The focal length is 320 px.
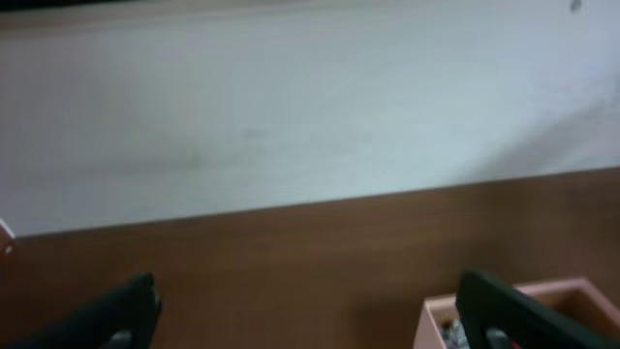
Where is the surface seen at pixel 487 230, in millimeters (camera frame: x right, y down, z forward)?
(315, 98, 559)

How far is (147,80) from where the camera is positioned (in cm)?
49.8

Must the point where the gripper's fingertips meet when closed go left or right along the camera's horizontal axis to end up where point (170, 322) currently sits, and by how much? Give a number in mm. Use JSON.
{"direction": "left", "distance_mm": 205}

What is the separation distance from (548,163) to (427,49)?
39.0 cm

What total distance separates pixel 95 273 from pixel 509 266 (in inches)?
27.32

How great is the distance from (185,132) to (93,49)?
0.578 feet

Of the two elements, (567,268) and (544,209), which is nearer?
(567,268)

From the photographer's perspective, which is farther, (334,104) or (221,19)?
(334,104)

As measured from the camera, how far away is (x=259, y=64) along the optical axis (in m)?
0.499

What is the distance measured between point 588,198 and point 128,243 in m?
0.896

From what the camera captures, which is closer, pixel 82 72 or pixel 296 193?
pixel 82 72

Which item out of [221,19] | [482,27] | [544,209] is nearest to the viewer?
[221,19]

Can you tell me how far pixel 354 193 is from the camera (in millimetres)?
658

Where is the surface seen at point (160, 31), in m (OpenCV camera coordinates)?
(-0.224, -0.212, 0.461)

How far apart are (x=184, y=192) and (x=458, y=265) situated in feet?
1.685

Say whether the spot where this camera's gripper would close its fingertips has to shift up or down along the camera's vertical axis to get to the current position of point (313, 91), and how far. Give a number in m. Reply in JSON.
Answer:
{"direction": "up", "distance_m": 0.175}

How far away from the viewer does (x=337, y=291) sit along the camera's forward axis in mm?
481

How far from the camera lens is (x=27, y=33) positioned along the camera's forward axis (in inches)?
17.69

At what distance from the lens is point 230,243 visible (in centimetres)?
58.1

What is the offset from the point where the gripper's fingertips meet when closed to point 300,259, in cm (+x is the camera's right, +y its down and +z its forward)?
(-1.8, 11.0, 44.4)

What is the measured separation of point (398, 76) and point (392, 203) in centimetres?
25.1

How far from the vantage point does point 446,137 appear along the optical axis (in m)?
0.602

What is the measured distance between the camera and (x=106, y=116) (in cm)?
52.4

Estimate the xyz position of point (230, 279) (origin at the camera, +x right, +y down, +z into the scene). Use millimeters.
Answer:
(-134, 171, 514)

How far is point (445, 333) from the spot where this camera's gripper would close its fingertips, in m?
0.339

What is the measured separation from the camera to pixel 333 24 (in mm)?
476

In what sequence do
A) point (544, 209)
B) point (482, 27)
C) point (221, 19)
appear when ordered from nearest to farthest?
point (221, 19)
point (482, 27)
point (544, 209)
